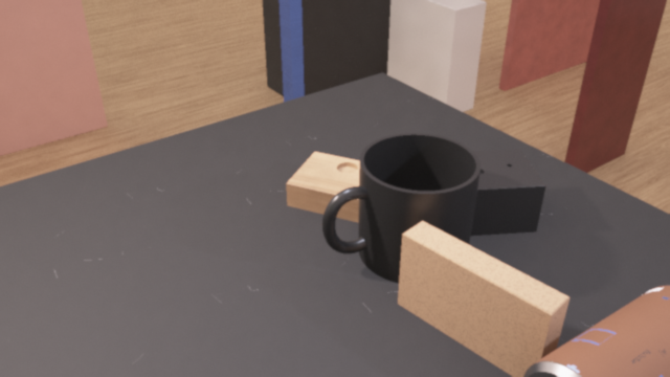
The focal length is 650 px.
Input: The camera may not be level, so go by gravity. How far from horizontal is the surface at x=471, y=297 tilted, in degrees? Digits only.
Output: 90
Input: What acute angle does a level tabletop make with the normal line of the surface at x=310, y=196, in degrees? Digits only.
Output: 0
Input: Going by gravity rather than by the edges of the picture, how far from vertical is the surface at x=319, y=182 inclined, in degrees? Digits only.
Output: 90
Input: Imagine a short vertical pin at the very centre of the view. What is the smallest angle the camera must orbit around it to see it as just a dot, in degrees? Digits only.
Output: 57
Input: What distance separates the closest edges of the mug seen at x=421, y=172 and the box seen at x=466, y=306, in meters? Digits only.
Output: 0.005
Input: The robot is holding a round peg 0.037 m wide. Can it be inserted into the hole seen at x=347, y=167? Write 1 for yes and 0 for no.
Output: 0
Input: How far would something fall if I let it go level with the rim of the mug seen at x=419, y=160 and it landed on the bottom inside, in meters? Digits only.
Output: 0.082
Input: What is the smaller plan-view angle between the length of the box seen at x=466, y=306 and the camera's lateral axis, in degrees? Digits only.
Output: 45
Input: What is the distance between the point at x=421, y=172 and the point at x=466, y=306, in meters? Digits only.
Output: 0.149
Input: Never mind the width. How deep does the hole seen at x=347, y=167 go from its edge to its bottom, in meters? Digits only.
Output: 0.005
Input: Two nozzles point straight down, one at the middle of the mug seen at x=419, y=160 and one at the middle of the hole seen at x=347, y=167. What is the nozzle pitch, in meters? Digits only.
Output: 0.107
